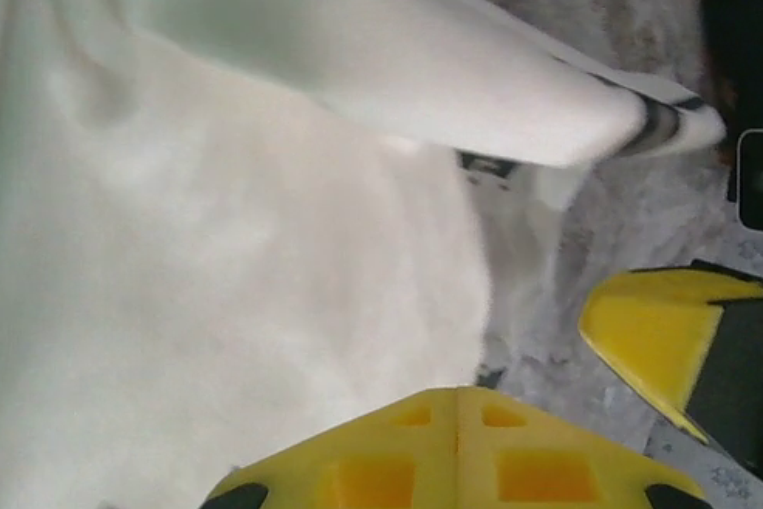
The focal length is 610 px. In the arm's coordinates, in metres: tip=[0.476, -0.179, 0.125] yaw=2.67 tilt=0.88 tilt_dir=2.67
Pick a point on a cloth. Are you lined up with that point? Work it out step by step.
Cloth: at (215, 251)
Going straight down, the gripper lands at: (230, 281)
Offset right in the image: about -0.002 m
Offset up in the image: about 0.008 m
Image right, in the arm's axes = (cos(yaw), sin(yaw)) = (cos(2.67), sin(2.67)) = (-0.891, 0.454)
Image up, in the arm's axes = (-sin(yaw), cos(yaw)) = (-0.454, -0.891)
Move = offset right * image right + offset up * image up = -0.002 * (-0.891, 0.454) + 0.008 * (-0.454, -0.891) = (-0.002, -0.008) m
New position = tip + move = (0.476, -0.179) + (-0.002, -0.008) = (0.474, -0.187) m
Distance to move = sqrt((-0.002)^2 + (-0.008)^2) = 0.008 m
Lined up (within 0.02 m)? 0.008 < 0.02, so yes
